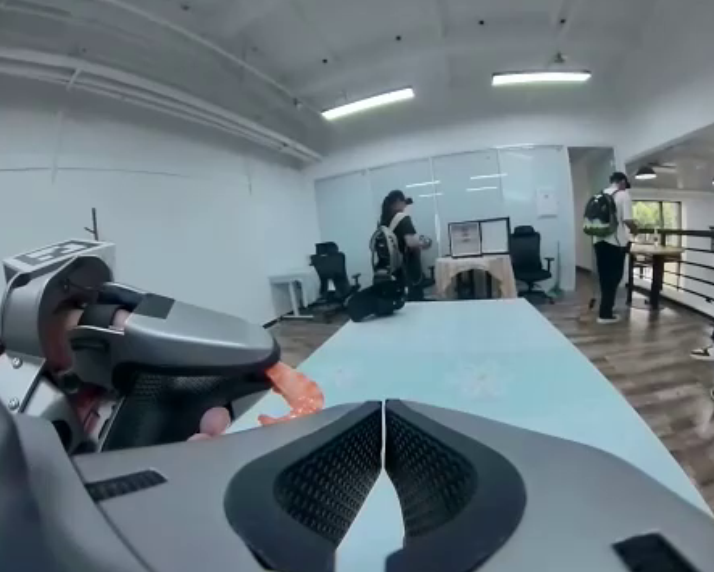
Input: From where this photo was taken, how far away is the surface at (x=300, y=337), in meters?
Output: 3.13 metres
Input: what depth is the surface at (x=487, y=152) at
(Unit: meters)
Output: 3.18 metres
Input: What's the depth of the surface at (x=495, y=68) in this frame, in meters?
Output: 2.46 metres
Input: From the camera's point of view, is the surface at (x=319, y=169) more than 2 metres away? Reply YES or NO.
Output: YES
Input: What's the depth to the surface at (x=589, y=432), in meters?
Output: 0.26 metres
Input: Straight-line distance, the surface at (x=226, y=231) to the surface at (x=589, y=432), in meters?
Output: 3.68 metres
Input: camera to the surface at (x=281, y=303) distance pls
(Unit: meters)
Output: 3.92 metres
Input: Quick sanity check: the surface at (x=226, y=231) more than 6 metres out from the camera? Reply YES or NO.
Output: NO
